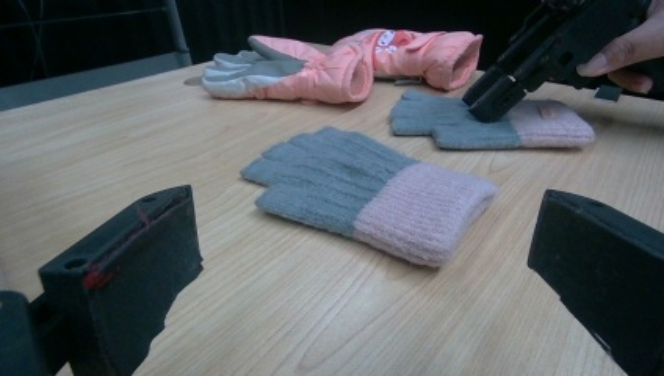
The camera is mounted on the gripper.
**Looking at this photo, what's the depth of the surface at 210,14?**
1.52 metres

**Distance from the surface at 584,19 to the surface at 342,293?**
0.24 metres

**Check: the surface at 91,82 nearer than 2 metres to camera?**
yes

**does the surface at 584,19 sit further than 0.1 metres away from the lens**
yes

**ok so the surface at 407,237 and the surface at 33,43, which one is further away from the camera in this shot**
the surface at 33,43

**The surface at 105,83 is how far from the camera?**
1.43 metres

**Work out how far the surface at 342,293 is from the camera's viewpoint.**
0.16 metres

**Now find how far the surface at 33,43 is from the surface at 210,14.**
0.66 metres

